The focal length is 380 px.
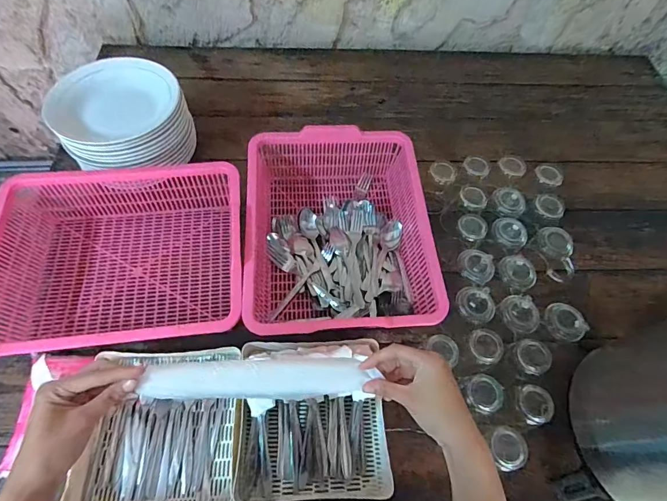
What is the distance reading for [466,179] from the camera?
733 millimetres

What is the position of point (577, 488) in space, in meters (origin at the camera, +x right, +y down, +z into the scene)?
(0.340, 0.331, 0.529)

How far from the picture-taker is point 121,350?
2.032ft

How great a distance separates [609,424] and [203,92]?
96.9cm

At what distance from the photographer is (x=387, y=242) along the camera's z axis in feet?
2.33

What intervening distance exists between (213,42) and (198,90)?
0.24 m

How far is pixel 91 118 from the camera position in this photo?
2.292 ft

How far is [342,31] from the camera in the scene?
1.02 metres

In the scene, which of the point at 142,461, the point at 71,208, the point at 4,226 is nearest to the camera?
the point at 142,461

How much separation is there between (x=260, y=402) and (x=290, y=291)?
19.8cm

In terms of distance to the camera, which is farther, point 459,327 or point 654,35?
point 654,35

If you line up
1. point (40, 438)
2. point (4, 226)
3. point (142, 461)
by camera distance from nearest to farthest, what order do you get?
point (40, 438)
point (142, 461)
point (4, 226)

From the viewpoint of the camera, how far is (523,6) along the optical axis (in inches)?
37.72

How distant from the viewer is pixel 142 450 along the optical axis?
0.55 metres

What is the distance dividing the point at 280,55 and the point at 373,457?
3.203 feet

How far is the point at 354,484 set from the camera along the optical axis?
0.54 metres

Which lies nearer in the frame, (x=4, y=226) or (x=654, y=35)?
(x=4, y=226)

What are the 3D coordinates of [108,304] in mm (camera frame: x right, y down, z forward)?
(-389, 93, 655)

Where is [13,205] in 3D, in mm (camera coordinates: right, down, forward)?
(-524, -73, 621)

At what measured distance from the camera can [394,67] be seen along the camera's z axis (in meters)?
0.99

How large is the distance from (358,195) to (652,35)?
951 millimetres

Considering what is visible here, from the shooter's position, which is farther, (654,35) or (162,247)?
(654,35)

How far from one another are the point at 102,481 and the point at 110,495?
0.87 inches
